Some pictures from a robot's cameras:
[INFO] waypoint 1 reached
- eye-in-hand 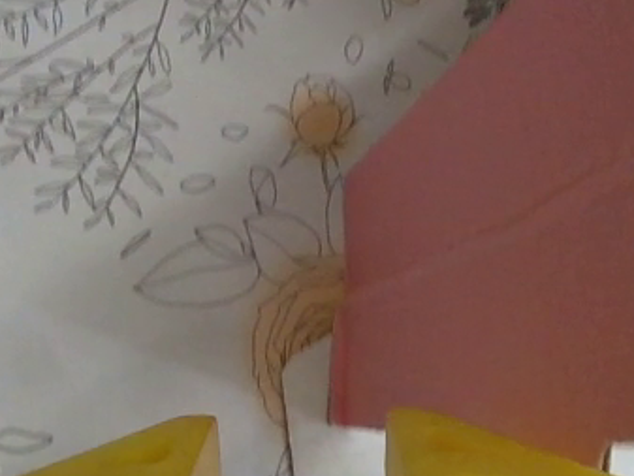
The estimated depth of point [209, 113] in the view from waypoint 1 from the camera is 0.165 m.
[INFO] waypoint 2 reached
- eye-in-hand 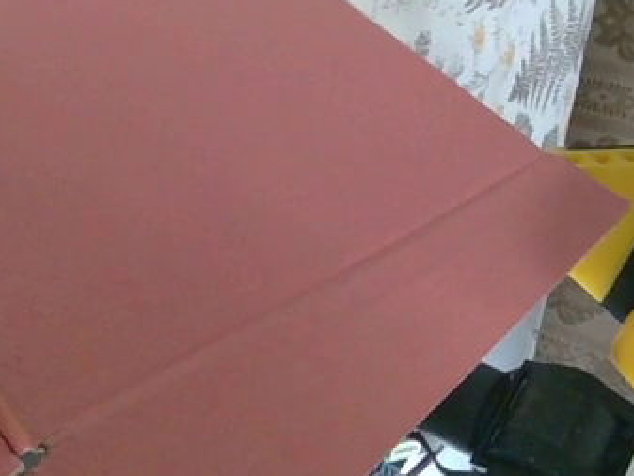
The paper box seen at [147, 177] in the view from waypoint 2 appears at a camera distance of 0.139 m.
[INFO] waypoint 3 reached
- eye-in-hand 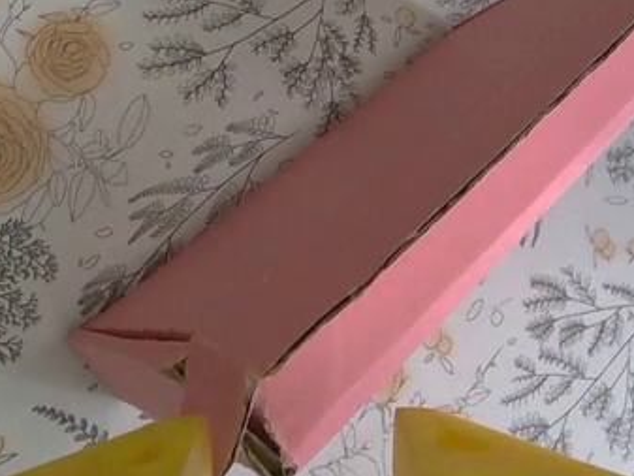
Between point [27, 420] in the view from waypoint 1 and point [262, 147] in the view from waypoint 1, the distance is 0.075 m.
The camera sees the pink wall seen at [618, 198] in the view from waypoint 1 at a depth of 0.075 m.
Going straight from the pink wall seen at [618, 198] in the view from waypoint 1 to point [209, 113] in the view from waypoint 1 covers 0.108 m.
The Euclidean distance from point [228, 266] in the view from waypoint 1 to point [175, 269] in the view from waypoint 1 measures 0.011 m.
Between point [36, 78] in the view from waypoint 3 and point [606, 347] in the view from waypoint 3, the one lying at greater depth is point [606, 347] in the view from waypoint 3.
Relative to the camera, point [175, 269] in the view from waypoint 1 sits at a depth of 0.152 m.
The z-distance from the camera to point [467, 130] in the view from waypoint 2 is 0.219 m.
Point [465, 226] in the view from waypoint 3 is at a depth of 0.141 m.
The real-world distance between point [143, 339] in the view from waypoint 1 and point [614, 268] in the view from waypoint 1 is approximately 0.097 m.
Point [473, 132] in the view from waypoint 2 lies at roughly 0.219 m from the camera.
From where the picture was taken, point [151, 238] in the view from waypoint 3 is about 0.246 m away.
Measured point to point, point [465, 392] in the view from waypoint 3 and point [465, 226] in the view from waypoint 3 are 0.167 m apart.
